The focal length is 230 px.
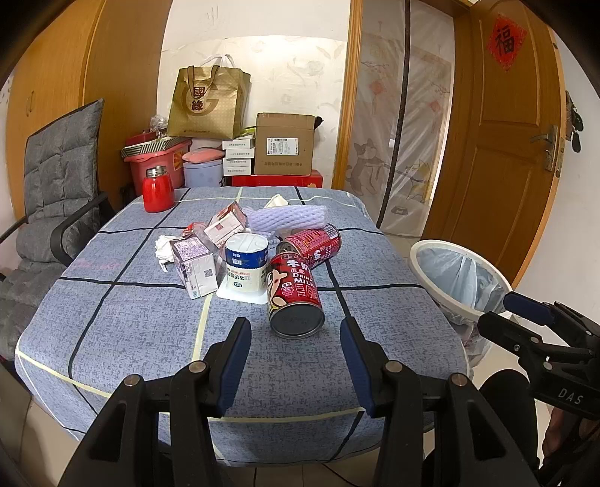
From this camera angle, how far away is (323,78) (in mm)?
817

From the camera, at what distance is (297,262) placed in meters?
0.243

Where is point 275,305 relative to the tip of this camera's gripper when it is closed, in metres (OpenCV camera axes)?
(-0.020, 0.004, 0.071)

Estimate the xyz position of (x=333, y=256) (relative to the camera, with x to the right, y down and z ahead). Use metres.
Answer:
(0.056, -0.008, 0.350)

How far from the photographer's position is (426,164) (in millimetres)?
1307

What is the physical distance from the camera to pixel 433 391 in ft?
0.208

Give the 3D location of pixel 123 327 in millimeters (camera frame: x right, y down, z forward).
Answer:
(-193, 73, 195)

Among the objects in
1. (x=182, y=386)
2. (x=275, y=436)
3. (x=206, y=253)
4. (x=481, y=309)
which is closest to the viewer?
(x=182, y=386)

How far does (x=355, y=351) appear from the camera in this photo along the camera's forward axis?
9.0cm

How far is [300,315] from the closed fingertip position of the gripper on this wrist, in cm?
7.4

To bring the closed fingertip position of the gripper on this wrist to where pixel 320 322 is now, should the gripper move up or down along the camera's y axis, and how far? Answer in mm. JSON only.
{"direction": "down", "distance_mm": 23}

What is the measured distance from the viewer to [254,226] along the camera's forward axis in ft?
1.101

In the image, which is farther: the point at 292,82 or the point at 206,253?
the point at 292,82

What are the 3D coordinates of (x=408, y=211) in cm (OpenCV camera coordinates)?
(80.3, -36.8, 151.2)

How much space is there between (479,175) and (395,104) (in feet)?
2.192

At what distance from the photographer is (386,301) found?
26.6cm

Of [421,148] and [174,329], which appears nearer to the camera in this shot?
[174,329]

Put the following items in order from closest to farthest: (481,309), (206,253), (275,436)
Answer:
(275,436), (206,253), (481,309)

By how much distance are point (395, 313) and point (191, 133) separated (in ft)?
3.094

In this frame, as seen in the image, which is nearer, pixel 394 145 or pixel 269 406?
pixel 269 406

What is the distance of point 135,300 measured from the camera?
0.229 metres

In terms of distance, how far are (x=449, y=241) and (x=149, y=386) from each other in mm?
1508

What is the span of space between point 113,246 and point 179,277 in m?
0.190

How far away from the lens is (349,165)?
1.329 metres

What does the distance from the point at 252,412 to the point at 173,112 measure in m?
1.005

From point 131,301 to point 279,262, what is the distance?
0.191m

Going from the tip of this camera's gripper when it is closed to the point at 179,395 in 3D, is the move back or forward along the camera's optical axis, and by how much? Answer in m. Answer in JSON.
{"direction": "back", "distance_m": 0.072}
